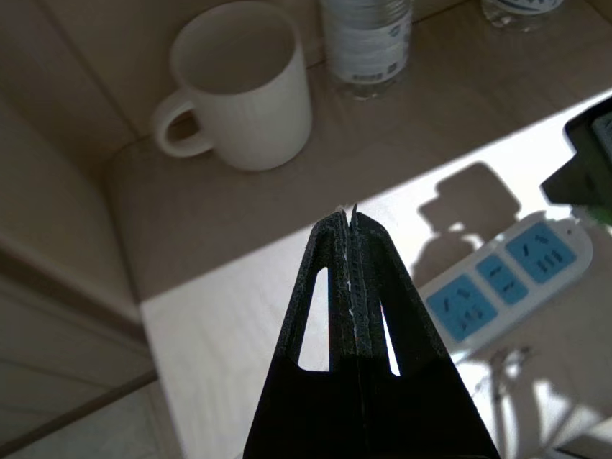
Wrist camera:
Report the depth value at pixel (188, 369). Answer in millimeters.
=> Roughly 375 mm.
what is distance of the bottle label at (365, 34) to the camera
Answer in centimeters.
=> Roughly 39.9 cm.
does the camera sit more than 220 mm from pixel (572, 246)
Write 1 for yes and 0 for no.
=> 1
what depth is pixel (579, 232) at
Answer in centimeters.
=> Roughly 34.9 cm.
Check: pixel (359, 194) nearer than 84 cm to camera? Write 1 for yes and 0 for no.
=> 1
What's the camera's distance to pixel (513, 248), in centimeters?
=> Roughly 35.1 cm.
